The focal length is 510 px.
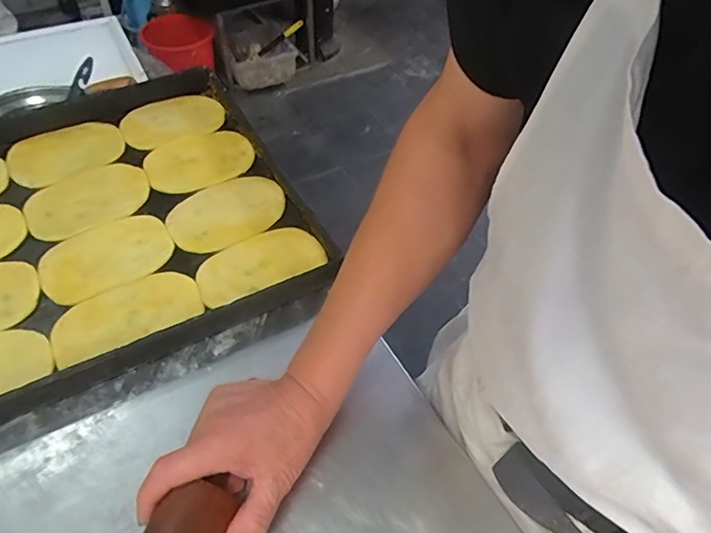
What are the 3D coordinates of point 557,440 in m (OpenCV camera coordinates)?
(0.108, 0.093, 0.276)

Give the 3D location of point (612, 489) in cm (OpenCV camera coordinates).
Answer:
(13.0, 11.4, 26.4)

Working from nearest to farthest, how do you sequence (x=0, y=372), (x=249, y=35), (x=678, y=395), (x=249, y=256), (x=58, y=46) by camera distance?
(x=678, y=395) < (x=0, y=372) < (x=249, y=256) < (x=58, y=46) < (x=249, y=35)

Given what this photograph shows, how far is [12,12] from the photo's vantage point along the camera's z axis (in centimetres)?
173.5

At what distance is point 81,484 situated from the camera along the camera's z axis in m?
0.41

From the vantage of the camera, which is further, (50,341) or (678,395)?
(50,341)

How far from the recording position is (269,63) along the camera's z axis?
2114 mm

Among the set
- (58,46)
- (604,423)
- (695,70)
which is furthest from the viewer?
(58,46)

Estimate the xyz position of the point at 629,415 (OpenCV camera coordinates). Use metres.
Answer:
(0.121, 0.066, 0.232)

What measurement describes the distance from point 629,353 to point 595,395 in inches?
1.63

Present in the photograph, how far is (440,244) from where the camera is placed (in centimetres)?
42.0

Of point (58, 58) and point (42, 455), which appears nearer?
point (42, 455)

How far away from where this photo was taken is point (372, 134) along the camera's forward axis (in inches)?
82.00

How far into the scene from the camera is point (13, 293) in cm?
51.4

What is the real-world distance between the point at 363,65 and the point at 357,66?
1.20 inches

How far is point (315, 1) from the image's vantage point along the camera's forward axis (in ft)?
6.81

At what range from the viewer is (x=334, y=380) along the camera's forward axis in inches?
16.22

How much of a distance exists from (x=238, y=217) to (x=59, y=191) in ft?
0.75

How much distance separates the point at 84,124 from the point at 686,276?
725 mm

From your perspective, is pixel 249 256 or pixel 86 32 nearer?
pixel 249 256

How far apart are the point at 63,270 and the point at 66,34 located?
755 millimetres

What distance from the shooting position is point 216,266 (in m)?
0.55

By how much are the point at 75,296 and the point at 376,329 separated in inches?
12.80
